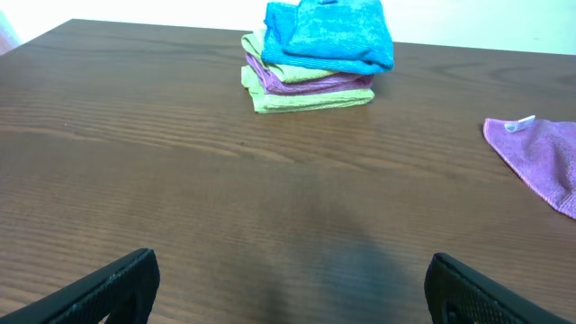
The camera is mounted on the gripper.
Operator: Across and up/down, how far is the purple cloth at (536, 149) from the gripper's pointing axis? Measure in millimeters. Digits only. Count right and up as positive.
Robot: [273, -56]
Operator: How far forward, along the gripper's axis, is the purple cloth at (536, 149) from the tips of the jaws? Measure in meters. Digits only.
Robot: 0.224
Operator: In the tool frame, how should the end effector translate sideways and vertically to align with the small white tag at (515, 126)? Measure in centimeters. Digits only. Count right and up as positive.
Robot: [27.5, -4.4]
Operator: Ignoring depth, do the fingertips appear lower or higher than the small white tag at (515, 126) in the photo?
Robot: lower
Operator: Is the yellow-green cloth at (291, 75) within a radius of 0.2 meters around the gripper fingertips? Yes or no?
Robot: no
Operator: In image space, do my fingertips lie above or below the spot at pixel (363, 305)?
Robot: above
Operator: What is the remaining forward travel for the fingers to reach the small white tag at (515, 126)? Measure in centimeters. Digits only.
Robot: 26.7
